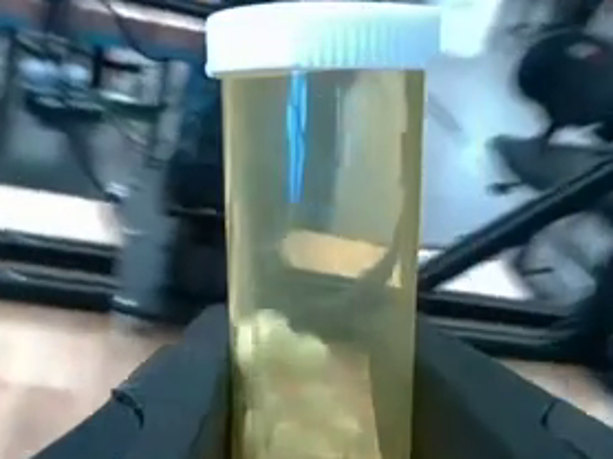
1. Give me a length estimate for the white cap at (283,36). Use cm.
Maybe 2.7 centimetres.
2. How far from the camera would you say the yellow bottle at (323,76) is in cm?
Around 8.0 centimetres.
